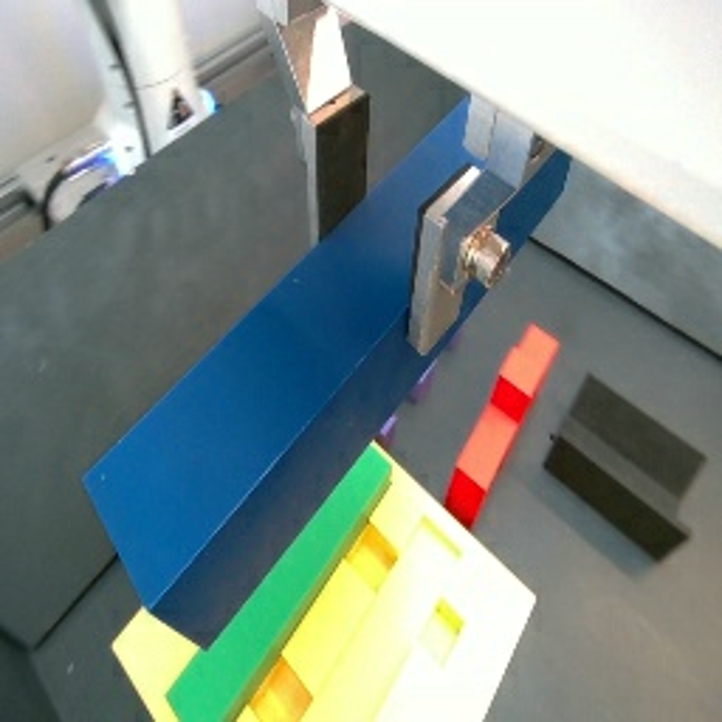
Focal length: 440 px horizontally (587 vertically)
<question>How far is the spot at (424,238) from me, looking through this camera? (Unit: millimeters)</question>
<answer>about 129 millimeters</answer>
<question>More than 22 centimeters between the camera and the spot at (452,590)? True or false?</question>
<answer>true</answer>
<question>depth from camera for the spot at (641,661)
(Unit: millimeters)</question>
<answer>about 368 millimeters</answer>
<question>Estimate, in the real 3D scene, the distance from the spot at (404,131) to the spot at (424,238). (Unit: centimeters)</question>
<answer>about 53.3 centimeters</answer>
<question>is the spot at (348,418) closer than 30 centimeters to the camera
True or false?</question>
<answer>true</answer>
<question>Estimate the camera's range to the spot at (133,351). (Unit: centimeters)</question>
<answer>about 41.5 centimeters</answer>
